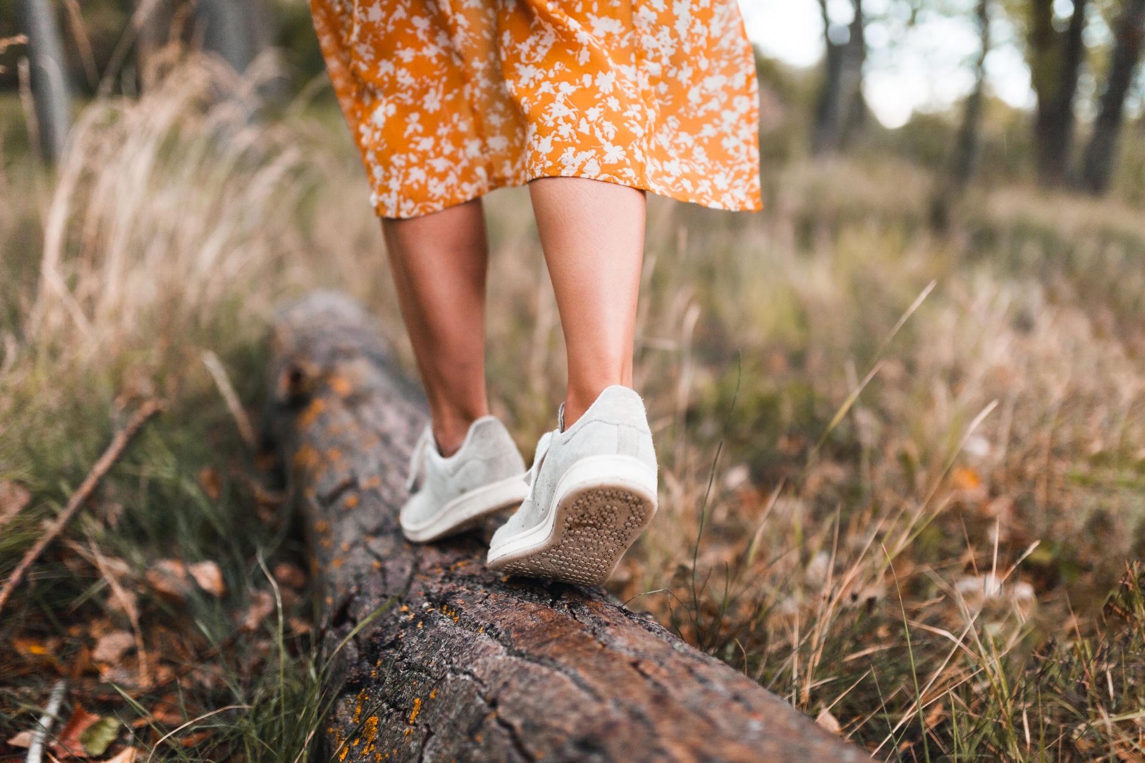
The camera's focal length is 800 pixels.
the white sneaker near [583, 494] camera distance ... 67.3 cm
